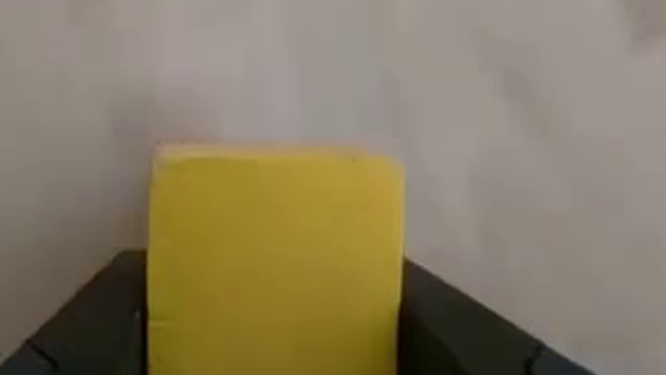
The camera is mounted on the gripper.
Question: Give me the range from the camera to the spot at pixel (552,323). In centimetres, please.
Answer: 13.6 centimetres

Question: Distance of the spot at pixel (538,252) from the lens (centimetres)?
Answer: 13.7 centimetres

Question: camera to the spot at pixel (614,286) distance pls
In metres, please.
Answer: 0.139 metres

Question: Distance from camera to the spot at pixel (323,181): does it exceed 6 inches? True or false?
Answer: false

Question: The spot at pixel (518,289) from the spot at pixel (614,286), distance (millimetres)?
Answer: 17 millimetres

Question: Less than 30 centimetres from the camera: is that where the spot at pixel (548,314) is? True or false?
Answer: true

